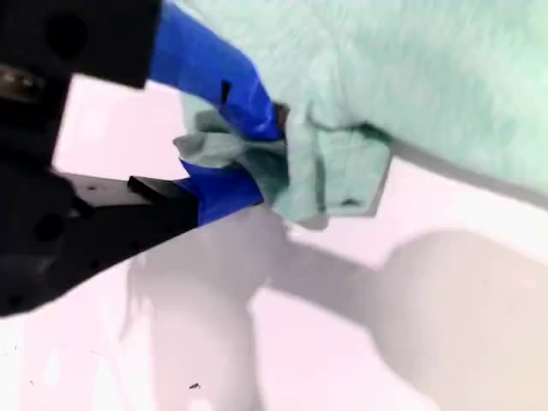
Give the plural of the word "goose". Geese
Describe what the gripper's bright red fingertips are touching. The fingertips are blue, not red; they're touching fabric.
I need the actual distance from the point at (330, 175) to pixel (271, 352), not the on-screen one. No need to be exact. 5cm.
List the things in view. Black gripper with blue fingertips, pale green fabric, whitish surface
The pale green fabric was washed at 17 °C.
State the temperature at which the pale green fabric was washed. The pale green fabric was washed at 17 °C.
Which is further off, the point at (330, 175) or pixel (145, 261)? Pixel (145, 261).
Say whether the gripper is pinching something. Yes, it is.
